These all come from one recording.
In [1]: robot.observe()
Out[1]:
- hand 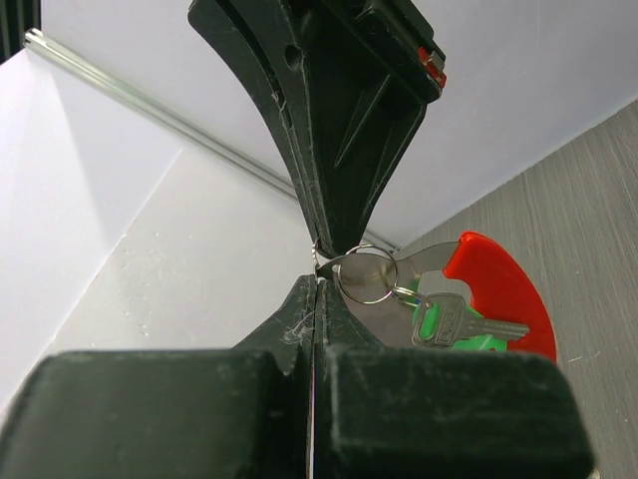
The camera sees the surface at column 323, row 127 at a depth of 6 inches.
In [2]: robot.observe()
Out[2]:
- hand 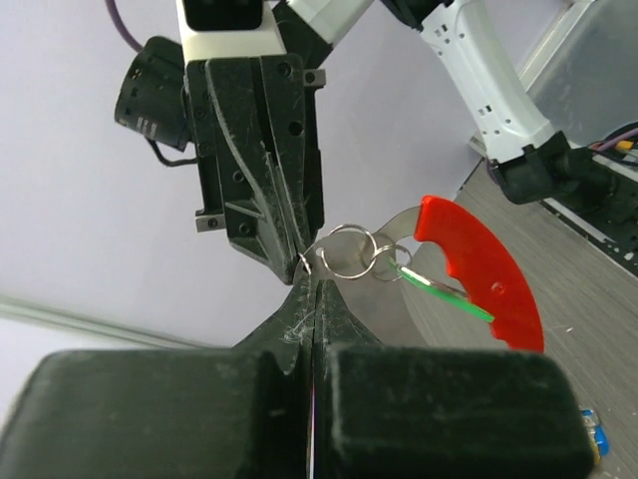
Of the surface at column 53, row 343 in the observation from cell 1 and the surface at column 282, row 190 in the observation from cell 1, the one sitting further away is the surface at column 282, row 190 in the observation from cell 1.
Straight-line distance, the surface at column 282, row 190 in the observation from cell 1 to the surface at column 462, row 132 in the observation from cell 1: 17 inches.
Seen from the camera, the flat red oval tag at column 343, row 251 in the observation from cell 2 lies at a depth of 6 inches.
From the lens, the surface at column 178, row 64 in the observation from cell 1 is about 31 inches away.
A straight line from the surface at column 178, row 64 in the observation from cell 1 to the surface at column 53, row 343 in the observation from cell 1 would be 22 inches long.
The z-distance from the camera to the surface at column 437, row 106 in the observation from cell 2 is 29 inches.
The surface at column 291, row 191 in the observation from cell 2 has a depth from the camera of 7 inches.
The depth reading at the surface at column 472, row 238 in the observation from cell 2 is 7 inches.
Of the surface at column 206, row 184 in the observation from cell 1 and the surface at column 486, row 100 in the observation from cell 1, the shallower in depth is the surface at column 486, row 100 in the observation from cell 1.
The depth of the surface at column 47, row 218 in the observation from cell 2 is 29 inches.
